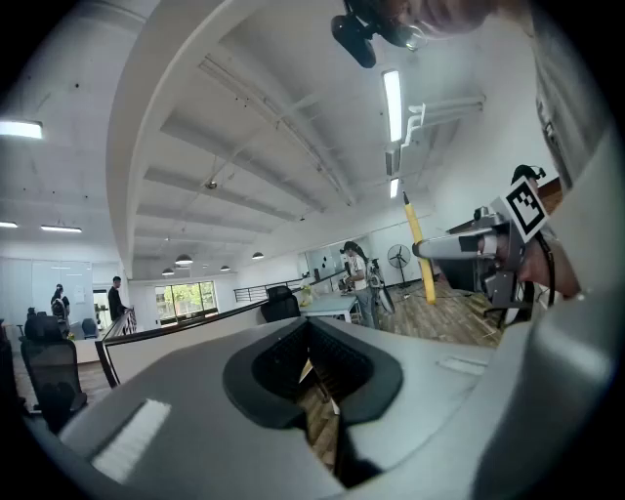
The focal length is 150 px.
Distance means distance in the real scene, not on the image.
Checking: how far is point [248, 219] from point [176, 214]?
2.65 metres
Work out how far point [178, 280] is from point [241, 143].
6.19 metres
Which is farther out, point [178, 280] or point [241, 143]?
Point [178, 280]
